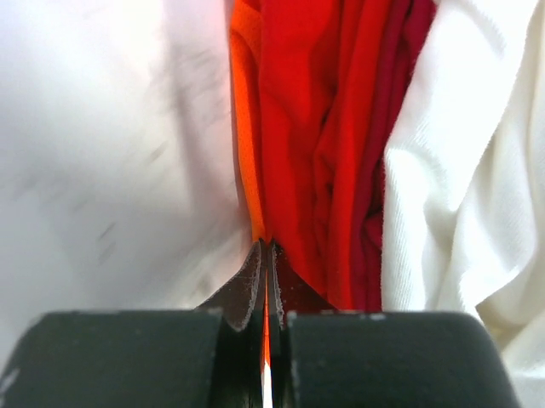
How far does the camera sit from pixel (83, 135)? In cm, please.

8.4 cm.

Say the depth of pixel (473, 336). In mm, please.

32 mm.

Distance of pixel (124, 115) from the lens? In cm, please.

9.2 cm.

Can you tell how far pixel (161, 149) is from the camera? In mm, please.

105 mm.

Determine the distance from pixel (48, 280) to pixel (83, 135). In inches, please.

1.5 in.

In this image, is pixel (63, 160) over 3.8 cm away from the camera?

Yes.

